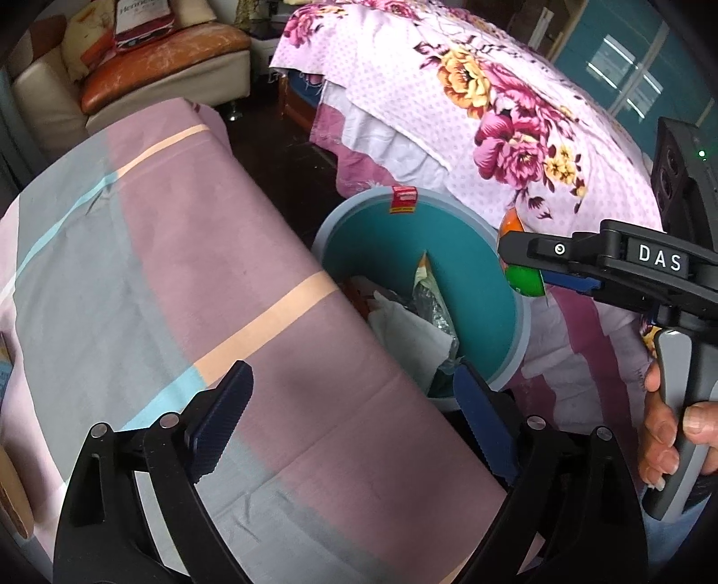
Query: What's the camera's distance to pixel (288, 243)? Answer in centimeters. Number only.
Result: 17.1
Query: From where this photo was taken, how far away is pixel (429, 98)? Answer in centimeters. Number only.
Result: 31.9
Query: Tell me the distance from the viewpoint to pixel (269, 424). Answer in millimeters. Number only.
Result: 126
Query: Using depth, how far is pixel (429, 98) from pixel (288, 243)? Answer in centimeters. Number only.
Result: 33.1
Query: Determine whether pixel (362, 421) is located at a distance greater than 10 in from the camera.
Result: No
